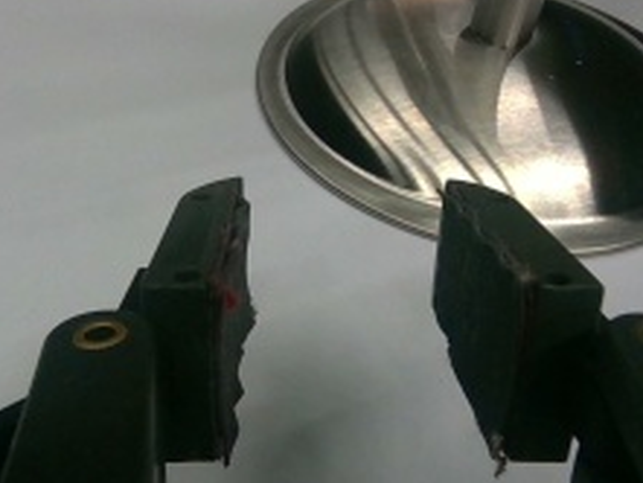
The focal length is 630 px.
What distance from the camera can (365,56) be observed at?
21.0 centimetres

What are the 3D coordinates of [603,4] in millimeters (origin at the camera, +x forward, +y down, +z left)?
(253, -95, -112)

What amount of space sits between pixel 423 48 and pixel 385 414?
0.13 metres

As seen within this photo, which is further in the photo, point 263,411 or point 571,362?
point 263,411

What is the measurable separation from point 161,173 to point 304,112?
0.153 ft

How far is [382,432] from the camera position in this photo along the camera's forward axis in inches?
5.07

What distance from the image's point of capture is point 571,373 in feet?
0.24

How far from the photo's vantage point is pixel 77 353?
0.07m

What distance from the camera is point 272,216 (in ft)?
0.54

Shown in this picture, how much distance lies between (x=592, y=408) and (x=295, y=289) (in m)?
0.09

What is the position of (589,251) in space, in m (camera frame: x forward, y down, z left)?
(0.163, 0.002, -0.067)

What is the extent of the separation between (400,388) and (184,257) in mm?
70

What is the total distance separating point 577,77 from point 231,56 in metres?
0.11

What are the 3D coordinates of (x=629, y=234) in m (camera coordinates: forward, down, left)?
(0.168, -0.002, -0.079)

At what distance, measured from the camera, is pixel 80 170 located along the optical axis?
172mm

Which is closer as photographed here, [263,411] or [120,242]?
[263,411]

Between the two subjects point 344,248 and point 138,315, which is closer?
point 138,315

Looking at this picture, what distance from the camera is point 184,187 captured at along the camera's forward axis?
171 mm

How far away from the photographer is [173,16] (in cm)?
22.9

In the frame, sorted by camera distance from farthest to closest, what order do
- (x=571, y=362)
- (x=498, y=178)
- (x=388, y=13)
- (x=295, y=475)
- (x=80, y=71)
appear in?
(x=388, y=13)
(x=80, y=71)
(x=498, y=178)
(x=295, y=475)
(x=571, y=362)

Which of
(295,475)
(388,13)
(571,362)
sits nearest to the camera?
(571,362)

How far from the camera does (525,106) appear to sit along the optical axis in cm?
19.6
